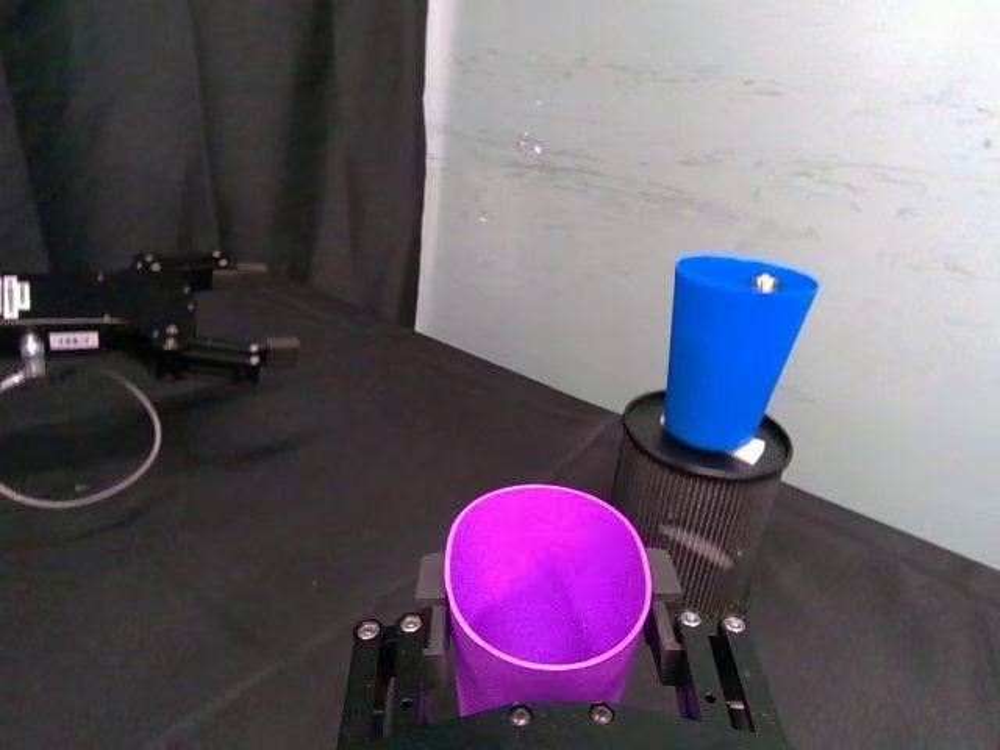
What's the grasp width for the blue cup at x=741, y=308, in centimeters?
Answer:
5.0 cm
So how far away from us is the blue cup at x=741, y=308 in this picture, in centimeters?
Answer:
25.4 cm
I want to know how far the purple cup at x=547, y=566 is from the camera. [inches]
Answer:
6.8 in
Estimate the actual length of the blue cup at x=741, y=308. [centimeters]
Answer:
9.4 cm
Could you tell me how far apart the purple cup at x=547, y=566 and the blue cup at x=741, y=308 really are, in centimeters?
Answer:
14.5 cm
